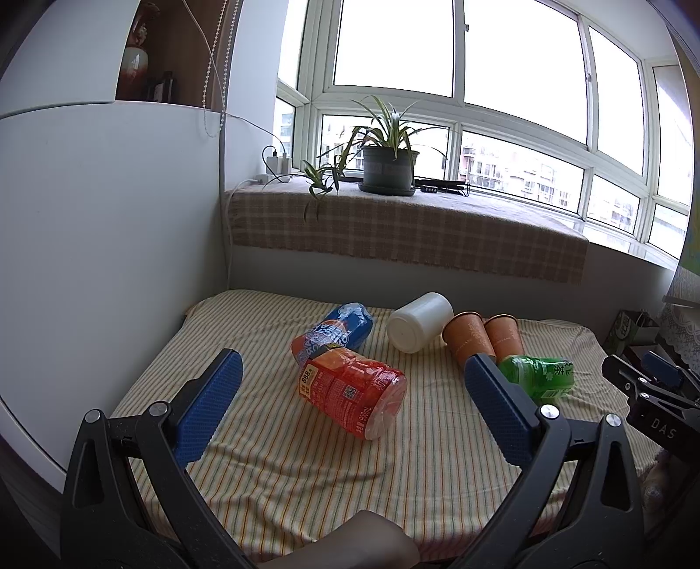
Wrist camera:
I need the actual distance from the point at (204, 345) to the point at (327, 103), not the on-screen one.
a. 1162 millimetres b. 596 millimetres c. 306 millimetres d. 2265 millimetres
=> a. 1162 millimetres
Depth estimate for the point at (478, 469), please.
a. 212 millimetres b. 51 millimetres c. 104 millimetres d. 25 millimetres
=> a. 212 millimetres
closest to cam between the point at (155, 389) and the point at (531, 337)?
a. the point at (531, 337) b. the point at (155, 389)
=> b. the point at (155, 389)
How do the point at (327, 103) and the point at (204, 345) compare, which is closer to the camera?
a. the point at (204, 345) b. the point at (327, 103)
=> a. the point at (204, 345)
